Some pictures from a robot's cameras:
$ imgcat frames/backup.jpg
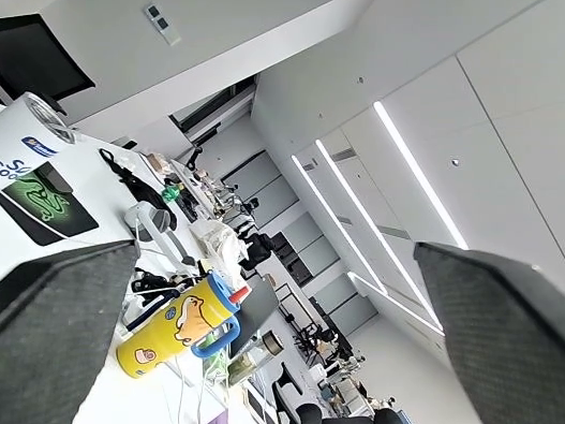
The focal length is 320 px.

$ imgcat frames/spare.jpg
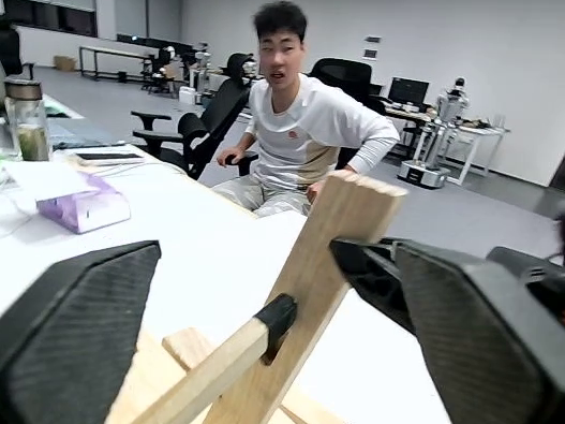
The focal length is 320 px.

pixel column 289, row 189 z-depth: 55.5 in
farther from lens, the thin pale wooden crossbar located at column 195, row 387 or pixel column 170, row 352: pixel column 170, row 352
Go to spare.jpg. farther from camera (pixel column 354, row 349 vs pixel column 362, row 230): pixel column 354, row 349
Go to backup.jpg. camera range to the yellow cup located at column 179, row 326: 20.8 in
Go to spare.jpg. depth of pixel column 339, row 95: 48.0 in
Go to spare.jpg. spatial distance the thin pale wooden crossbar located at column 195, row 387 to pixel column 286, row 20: 44.7 in
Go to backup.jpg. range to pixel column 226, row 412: 22.3 in
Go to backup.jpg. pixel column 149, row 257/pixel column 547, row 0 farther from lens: pixel column 547, row 0
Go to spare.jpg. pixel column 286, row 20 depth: 41.2 in
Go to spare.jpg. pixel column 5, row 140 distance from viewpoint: 34.0 in
